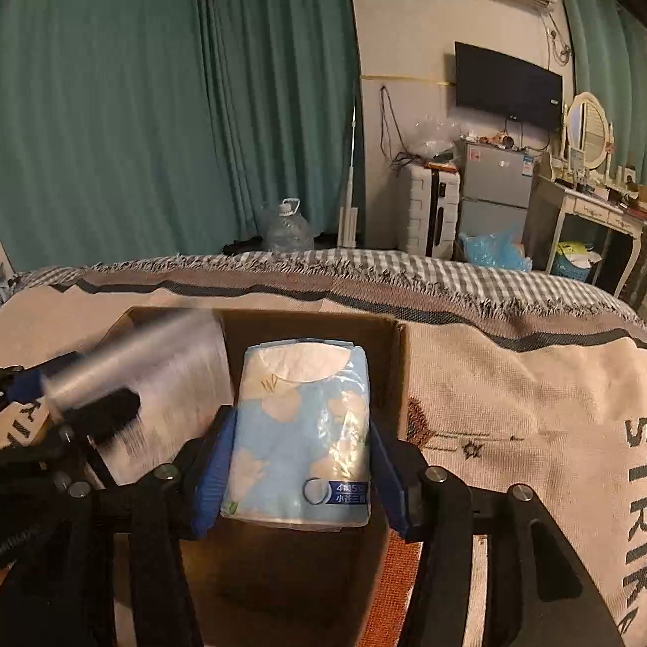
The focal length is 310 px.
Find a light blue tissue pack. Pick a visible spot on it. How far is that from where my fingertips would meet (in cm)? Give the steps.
Where the fingertips would meet: pixel (303, 418), depth ~ 12.9 cm
Light blue tissue pack: pixel (300, 452), depth ~ 9.3 cm
Forward = object depth - fingertip depth = 9.3 - 12.9 = -3.6 cm
Right of the fingertips ~ -0.1 cm
Down from the fingertips ~ 0.1 cm
Straight-line distance = sqrt(forward**2 + right**2 + down**2) = sqrt((-3.6)**2 + (-0.1)**2 + 0.1**2) = 3.6 cm
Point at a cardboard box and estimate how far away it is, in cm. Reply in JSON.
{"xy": [261, 585], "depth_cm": 15.0}
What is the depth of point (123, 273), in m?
0.475
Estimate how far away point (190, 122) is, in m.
1.346
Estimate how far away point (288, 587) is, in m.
0.148
